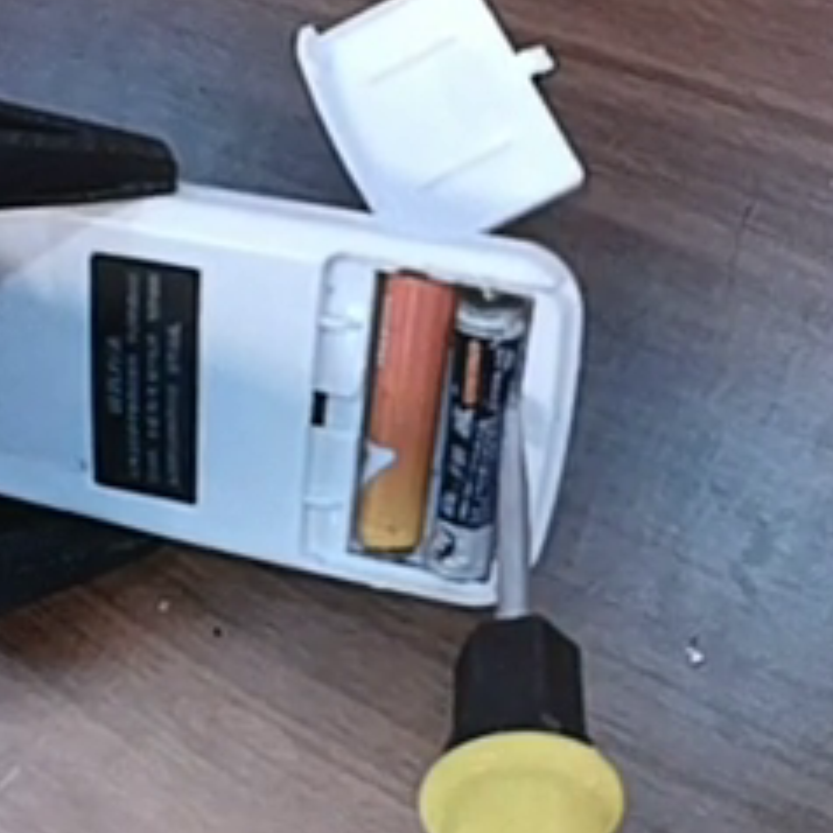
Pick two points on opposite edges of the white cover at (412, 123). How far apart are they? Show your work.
Physical size ~ 4.1 cm
Edge pixels: (338, 155), (551, 66)
Size in pixels = sqrt((551 - 338)**2 + (155 - 66)**2) = 231 px
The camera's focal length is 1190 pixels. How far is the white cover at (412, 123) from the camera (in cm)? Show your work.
Distance from the camera = focal length * physical size / size in pixels = 1190 * 4.1 / 231 = 21.1 cm
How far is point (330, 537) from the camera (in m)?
0.172
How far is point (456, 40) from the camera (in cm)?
20.9
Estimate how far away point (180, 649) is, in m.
0.192
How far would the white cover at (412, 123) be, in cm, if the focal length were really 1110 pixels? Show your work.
Distance from the camera = focal length * physical size / size in pixels = 1110 * 4.1 / 231 = 19.7 cm
